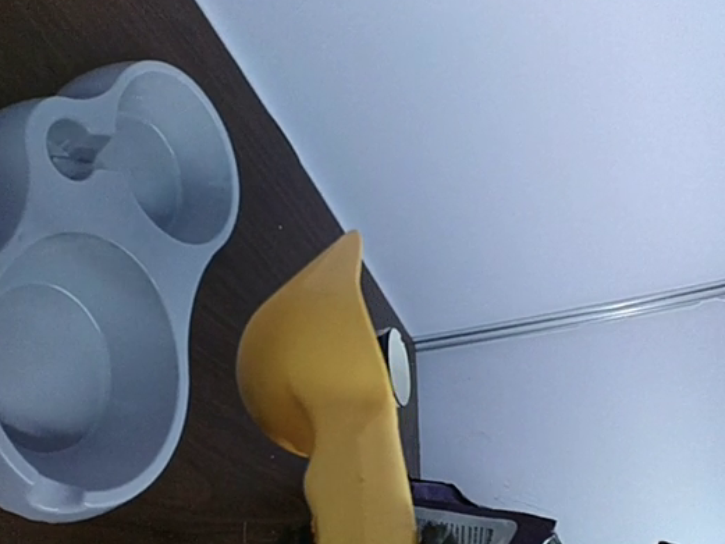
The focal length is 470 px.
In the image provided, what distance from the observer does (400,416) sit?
0.841m

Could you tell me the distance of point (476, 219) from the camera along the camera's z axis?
76.5 cm

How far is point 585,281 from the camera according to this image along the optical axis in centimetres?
91.9

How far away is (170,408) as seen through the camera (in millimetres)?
235

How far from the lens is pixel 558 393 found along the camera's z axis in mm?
942

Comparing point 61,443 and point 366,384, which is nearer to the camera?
point 366,384

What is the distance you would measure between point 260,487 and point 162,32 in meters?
0.417

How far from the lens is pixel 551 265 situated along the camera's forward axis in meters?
0.870

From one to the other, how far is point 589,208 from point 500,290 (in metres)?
0.273

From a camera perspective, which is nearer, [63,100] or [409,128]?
[63,100]

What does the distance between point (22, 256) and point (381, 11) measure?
17.56 inches

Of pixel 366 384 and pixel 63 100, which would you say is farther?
pixel 63 100

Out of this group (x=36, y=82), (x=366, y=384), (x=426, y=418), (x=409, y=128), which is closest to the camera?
(x=366, y=384)

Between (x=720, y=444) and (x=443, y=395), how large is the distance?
643mm

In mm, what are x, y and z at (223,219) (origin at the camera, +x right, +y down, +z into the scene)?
(-100, -39, 326)

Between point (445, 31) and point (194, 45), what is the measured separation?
0.282 m

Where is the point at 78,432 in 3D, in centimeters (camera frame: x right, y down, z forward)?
(-15.6, 8.5, 21.4)

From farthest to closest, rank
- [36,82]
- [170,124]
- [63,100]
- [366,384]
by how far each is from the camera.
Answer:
[170,124], [36,82], [63,100], [366,384]

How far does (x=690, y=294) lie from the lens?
92.0cm

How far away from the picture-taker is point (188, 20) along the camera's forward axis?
407 mm

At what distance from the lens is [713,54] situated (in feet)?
1.554

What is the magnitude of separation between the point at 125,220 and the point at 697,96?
72.3cm

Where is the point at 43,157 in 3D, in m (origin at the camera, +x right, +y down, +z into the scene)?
(-0.147, -0.055, 0.179)
